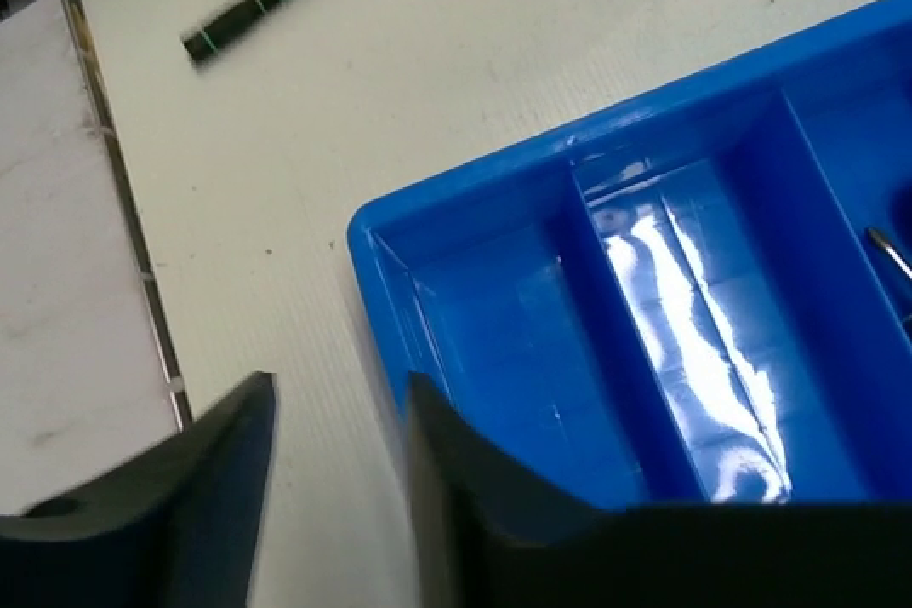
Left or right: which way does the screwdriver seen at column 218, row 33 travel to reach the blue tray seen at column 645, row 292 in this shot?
right
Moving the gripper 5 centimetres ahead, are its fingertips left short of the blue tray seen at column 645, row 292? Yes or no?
Yes.
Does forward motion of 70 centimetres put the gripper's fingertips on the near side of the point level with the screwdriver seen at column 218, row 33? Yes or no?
No.
